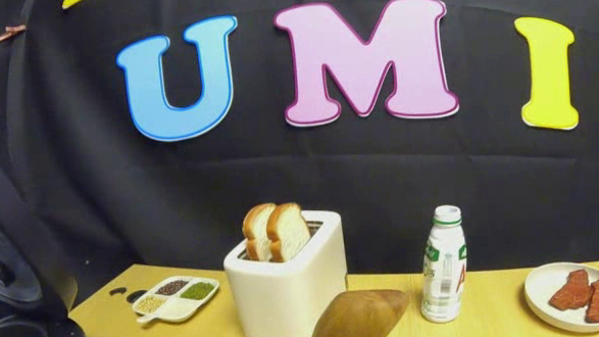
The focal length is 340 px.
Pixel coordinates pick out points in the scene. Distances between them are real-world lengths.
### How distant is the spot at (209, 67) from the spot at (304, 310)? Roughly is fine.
599 millimetres

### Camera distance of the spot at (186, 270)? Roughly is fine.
723 millimetres

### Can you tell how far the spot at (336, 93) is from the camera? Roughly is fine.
679 millimetres

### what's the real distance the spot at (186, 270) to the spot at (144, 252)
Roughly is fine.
149 millimetres

